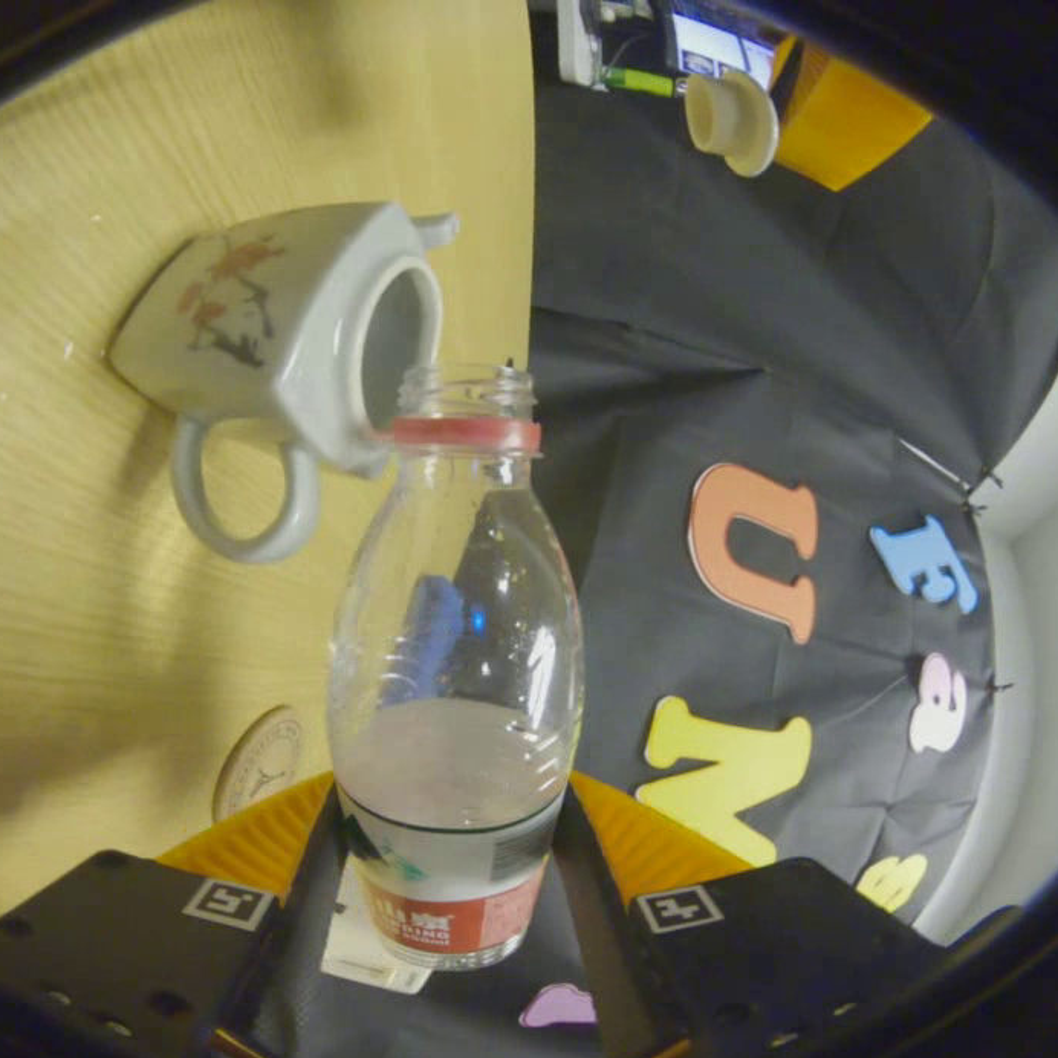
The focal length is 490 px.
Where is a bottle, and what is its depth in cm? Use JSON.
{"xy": [459, 639], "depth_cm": 9.2}
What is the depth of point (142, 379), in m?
0.100
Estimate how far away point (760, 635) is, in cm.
69.2
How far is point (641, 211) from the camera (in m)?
0.651
